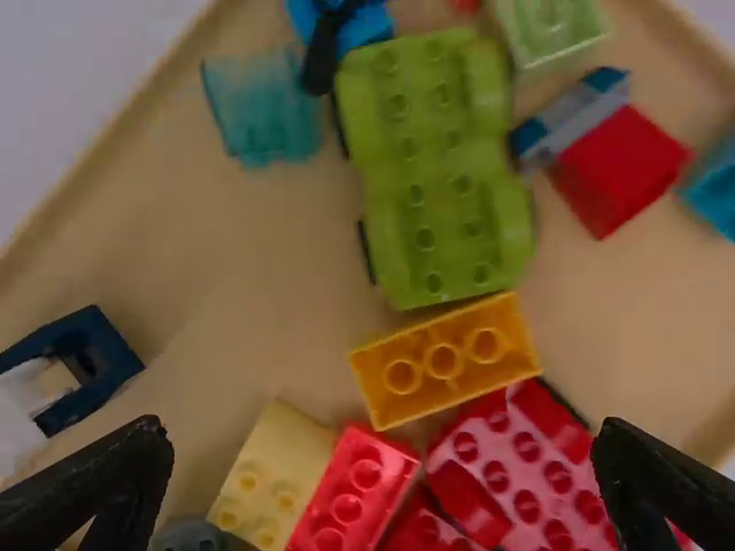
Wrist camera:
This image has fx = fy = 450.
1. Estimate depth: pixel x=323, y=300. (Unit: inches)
7 in
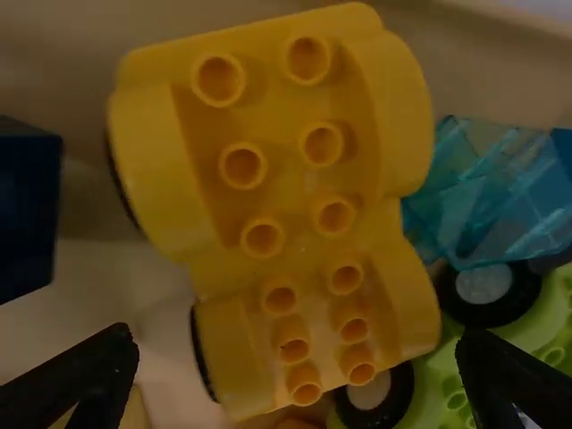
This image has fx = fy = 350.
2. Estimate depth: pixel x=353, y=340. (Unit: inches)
3 in
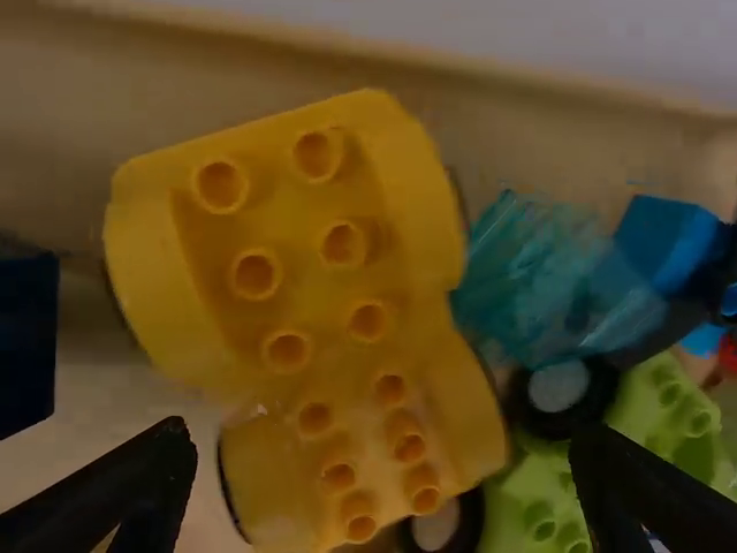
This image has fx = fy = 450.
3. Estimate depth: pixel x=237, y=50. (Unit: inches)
4 in
